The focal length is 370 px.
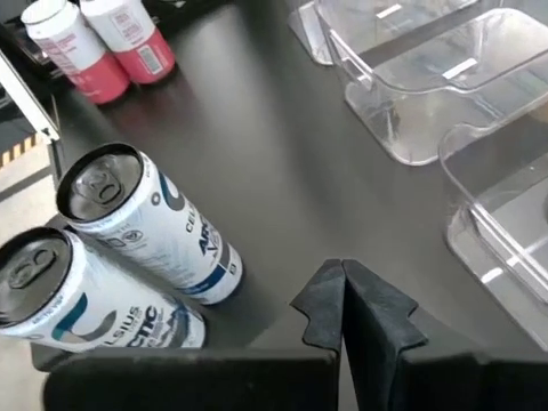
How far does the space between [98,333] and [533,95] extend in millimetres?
415

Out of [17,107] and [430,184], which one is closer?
[430,184]

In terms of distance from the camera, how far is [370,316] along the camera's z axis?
0.073 metres

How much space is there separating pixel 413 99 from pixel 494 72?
0.552 feet

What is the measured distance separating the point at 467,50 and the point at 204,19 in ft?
1.276

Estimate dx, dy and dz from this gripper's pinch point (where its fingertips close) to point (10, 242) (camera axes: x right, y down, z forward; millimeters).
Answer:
(-161, 1, 103)

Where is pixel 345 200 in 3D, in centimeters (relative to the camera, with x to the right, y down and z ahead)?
(6.7, -0.5, 34.3)

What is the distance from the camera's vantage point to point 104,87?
506 mm

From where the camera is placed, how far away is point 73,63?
47.3cm

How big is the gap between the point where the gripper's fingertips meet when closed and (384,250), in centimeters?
21.3

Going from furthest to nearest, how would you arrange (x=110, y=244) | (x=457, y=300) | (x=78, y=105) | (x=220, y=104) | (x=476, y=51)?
1. (x=78, y=105)
2. (x=220, y=104)
3. (x=476, y=51)
4. (x=457, y=300)
5. (x=110, y=244)

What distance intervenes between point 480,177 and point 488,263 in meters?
0.082

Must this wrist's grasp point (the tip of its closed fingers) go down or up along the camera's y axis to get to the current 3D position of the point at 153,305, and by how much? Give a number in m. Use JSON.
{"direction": "down", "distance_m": 0.046}

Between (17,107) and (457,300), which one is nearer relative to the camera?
(457,300)

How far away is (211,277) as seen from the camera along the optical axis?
29.2cm

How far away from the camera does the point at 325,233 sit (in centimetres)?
33.1

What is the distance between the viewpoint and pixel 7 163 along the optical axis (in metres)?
0.520

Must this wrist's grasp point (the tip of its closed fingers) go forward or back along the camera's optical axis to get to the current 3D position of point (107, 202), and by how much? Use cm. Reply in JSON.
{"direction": "forward", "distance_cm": 10.2}

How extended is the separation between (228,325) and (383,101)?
0.226m

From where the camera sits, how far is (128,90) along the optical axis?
533 millimetres

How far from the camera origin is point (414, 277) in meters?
0.287

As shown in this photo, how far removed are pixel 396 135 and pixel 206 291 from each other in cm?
21.4

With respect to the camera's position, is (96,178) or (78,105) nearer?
(96,178)

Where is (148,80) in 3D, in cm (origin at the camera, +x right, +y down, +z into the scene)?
(-16.7, -16.9, 51.6)

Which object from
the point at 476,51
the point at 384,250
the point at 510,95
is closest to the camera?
the point at 384,250

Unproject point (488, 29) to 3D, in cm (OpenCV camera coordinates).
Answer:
(24.5, -20.2, 40.2)

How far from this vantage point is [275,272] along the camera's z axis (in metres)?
0.326
